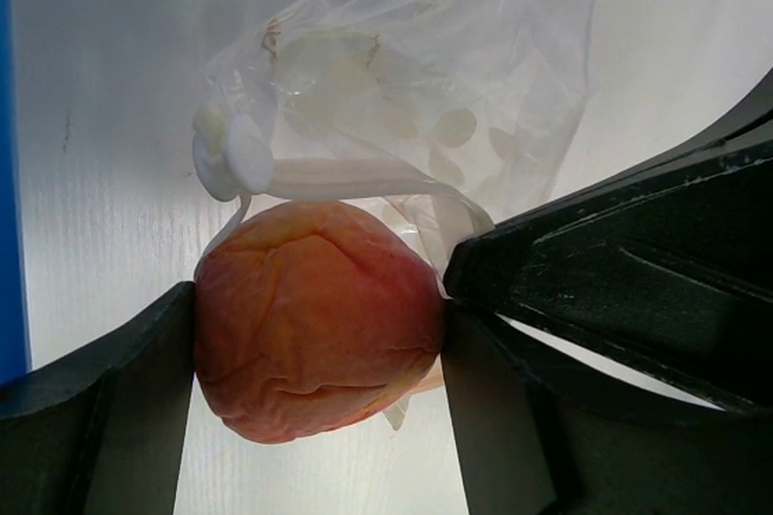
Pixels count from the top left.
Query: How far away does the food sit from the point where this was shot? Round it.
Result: about 12 centimetres
